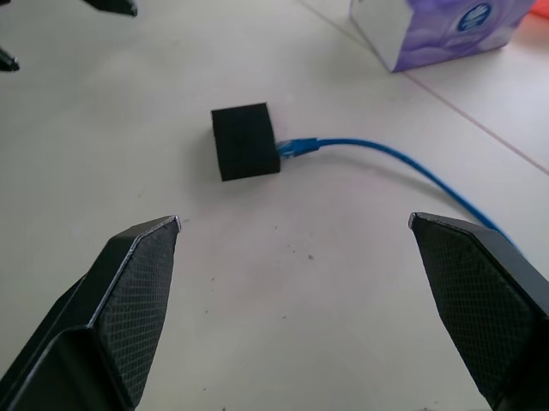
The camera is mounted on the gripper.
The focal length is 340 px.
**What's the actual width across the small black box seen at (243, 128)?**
4.2 centimetres

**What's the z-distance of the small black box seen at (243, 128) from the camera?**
25.0 centimetres

